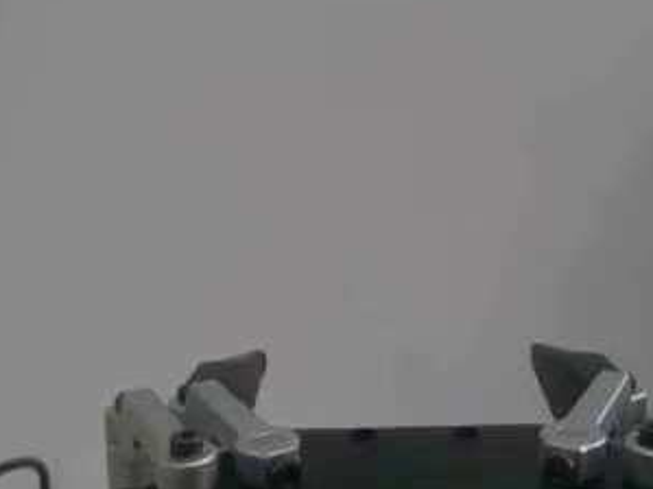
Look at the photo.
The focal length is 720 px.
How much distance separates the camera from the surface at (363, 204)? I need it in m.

0.590 m.

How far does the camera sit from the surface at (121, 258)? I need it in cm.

58.0 cm.

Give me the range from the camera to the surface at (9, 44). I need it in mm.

577 mm.

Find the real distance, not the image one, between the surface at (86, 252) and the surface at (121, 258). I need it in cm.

2.7 cm.

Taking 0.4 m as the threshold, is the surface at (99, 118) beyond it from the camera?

Yes.

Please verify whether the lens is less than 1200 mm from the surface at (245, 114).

Yes.

